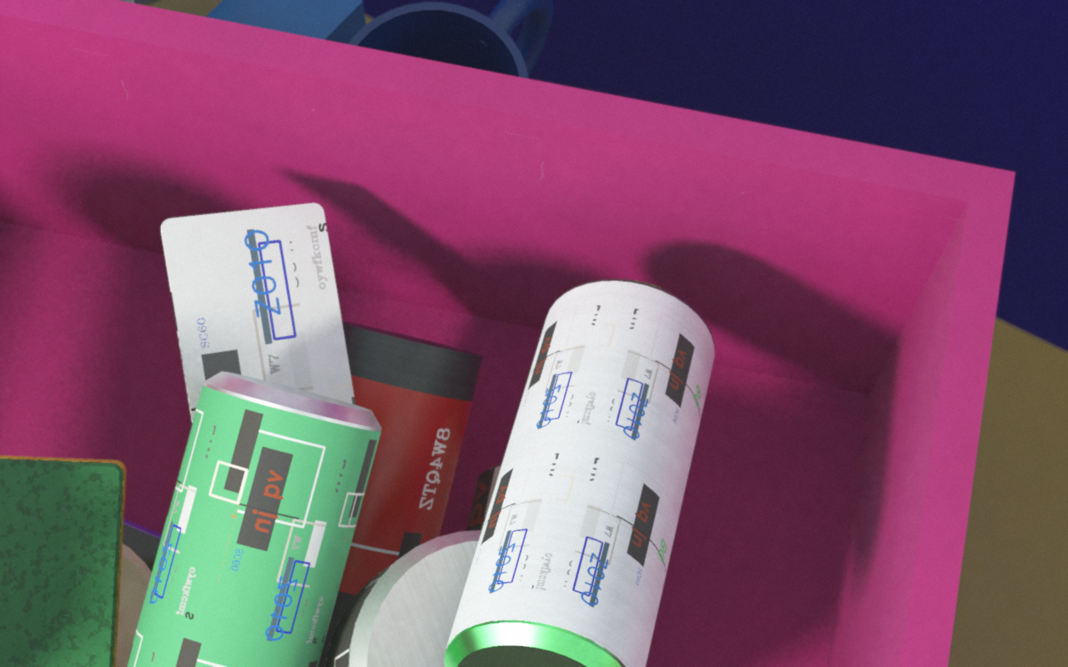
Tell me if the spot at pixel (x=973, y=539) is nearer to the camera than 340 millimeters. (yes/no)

No

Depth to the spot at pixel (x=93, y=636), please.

Approximately 602 millimeters

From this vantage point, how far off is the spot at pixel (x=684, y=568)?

Approximately 698 millimeters

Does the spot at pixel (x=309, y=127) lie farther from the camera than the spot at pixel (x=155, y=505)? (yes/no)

No

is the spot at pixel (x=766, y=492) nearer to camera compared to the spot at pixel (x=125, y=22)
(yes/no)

No

